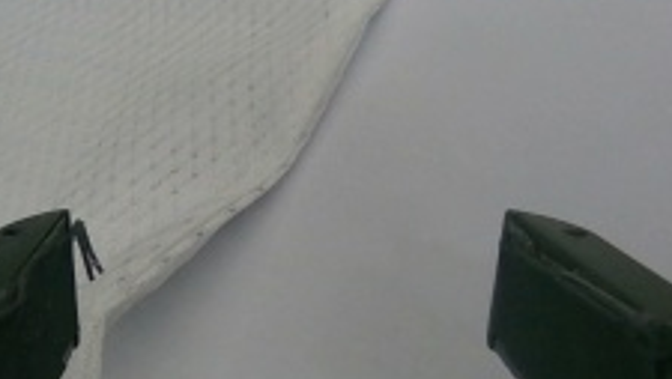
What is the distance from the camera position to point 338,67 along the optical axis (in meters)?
0.23

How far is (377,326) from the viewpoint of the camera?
0.596 feet

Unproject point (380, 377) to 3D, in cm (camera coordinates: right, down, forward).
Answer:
(1.1, 5.0, 17.4)

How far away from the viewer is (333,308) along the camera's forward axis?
0.602 ft

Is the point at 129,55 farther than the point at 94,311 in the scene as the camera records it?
Yes

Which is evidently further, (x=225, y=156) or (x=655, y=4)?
(x=655, y=4)

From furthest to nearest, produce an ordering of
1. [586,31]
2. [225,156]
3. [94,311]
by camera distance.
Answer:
[586,31], [225,156], [94,311]

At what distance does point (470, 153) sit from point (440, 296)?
51 mm

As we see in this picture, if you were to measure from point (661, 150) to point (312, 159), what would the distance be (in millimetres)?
107

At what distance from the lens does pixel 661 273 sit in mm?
197

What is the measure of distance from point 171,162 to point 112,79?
4.5 cm

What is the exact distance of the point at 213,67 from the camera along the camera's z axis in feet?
0.76

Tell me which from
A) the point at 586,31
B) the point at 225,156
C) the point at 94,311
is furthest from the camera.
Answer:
the point at 586,31

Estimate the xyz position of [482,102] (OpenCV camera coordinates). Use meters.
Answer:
(0.047, -0.028, 0.228)

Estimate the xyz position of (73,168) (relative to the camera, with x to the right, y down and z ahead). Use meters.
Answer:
(-0.087, -0.007, 0.205)

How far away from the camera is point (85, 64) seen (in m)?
0.23

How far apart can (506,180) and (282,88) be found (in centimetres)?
7.9

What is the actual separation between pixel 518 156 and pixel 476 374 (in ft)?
0.24

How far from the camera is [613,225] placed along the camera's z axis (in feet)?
0.67

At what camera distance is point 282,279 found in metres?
0.19

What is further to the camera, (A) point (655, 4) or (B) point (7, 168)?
(A) point (655, 4)

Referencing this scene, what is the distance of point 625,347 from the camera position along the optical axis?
0.08m

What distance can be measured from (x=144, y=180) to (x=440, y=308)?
99 mm
